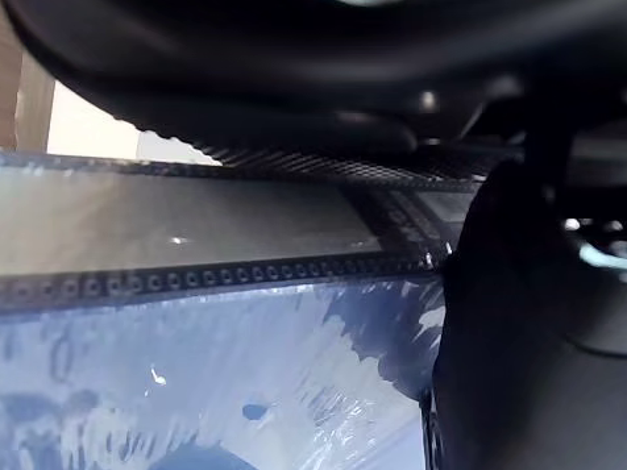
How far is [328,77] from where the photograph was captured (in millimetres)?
45

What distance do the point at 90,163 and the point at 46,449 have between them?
0.050m

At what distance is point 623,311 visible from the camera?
0.114 ft

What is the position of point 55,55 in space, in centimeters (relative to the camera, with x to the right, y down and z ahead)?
(-3.1, -2.1, 5.5)

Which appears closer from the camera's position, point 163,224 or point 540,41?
point 540,41

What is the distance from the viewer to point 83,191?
0.076 meters

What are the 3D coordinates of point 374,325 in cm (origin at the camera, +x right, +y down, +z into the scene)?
(1.1, 1.7, 7.0)

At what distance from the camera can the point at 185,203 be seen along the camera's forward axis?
77 mm

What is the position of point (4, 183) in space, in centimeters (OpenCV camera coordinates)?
(-5.0, -0.8, 7.4)

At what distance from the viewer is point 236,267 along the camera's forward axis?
63 millimetres

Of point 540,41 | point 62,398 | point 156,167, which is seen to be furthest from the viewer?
point 156,167

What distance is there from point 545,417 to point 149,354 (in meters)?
0.055

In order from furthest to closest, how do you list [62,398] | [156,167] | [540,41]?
[156,167], [62,398], [540,41]

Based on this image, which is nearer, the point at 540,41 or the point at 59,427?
the point at 540,41

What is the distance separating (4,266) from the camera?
0.194 feet

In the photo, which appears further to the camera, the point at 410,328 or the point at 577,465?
the point at 410,328

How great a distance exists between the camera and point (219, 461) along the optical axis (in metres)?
0.075

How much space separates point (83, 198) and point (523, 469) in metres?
0.081

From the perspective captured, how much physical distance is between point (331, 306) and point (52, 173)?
0.055m

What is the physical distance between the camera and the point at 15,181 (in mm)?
74

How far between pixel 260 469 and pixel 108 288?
50 millimetres

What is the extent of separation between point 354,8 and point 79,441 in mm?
72

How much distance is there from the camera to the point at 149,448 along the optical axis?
0.068m
